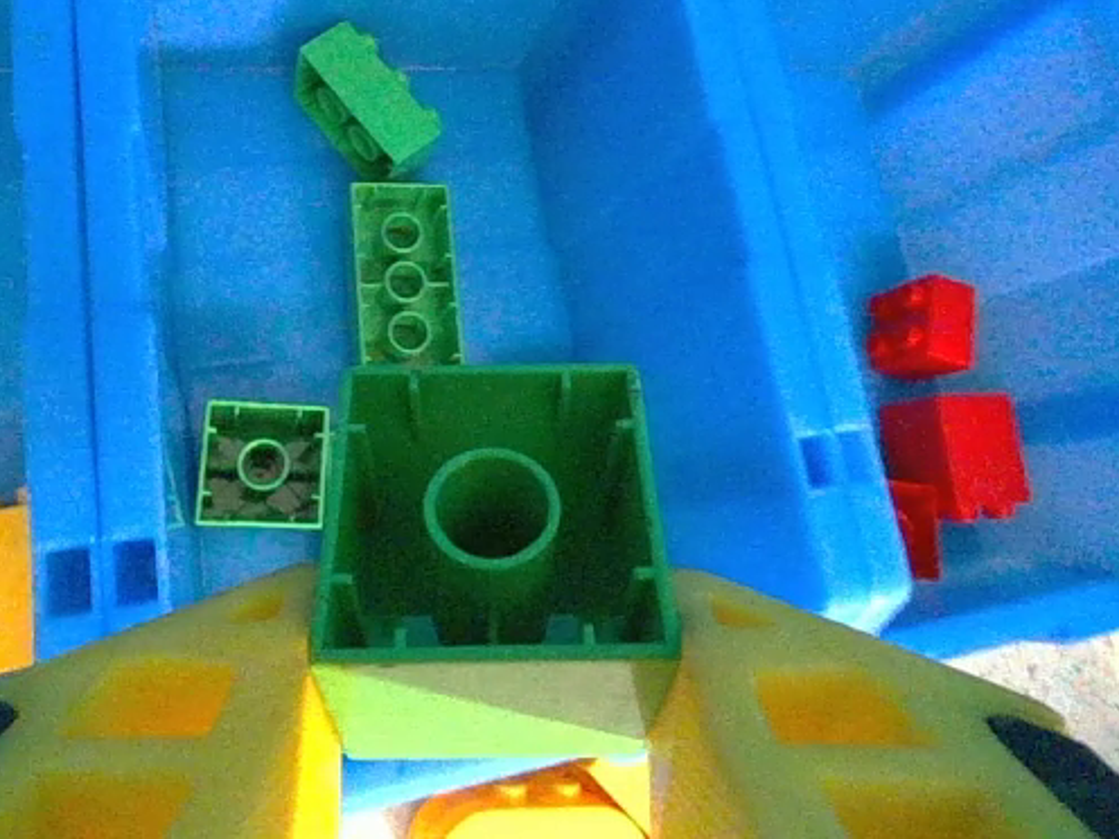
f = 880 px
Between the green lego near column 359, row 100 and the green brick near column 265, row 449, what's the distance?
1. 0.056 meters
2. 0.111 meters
2
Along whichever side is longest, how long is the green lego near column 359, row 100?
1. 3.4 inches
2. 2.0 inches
2
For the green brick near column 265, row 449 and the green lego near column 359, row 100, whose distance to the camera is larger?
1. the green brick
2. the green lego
2
